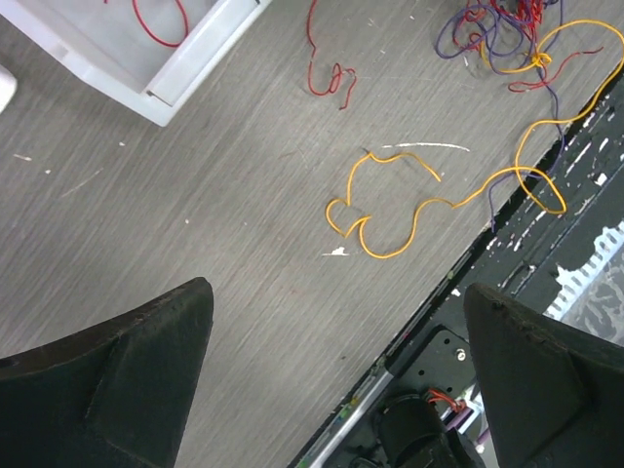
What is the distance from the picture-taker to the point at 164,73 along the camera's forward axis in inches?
10.66

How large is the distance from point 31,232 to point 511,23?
0.411m

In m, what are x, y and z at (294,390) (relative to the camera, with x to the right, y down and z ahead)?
(-0.016, 0.149, 0.403)

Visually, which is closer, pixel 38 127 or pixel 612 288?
pixel 38 127

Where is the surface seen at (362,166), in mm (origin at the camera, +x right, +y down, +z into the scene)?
(43, -57, 351)

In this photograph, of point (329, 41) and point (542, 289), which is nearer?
point (329, 41)

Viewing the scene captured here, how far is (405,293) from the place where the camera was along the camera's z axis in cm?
39.1

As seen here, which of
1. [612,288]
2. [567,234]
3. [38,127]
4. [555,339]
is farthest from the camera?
[612,288]

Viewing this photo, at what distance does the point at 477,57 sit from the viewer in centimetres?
33.9

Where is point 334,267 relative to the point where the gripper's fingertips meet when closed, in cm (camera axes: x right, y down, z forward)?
(1.2, 1.1, 22.4)

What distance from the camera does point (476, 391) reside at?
42.0 centimetres

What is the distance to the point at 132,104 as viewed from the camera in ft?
0.880

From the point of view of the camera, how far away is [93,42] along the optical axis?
0.978 ft

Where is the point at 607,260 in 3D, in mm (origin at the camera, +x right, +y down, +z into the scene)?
(305, 28, 410)

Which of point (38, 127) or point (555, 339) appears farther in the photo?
point (38, 127)

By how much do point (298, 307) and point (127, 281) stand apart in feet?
0.469

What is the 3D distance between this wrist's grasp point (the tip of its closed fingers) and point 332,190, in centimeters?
21.2

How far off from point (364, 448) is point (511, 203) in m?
0.287

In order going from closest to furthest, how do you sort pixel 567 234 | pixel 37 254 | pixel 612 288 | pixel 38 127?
pixel 38 127, pixel 37 254, pixel 567 234, pixel 612 288

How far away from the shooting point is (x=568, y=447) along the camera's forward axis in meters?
0.076

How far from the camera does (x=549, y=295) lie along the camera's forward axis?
41.0 centimetres

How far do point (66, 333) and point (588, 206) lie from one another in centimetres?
48.2

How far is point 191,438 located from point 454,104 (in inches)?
15.12

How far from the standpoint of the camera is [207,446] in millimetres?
406

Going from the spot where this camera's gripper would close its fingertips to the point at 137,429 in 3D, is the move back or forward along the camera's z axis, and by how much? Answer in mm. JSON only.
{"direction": "back", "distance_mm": 51}

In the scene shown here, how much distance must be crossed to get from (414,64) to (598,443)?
0.320 metres

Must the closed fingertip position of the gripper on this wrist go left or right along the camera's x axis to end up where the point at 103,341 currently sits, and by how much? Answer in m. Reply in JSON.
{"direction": "left", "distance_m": 0.053}
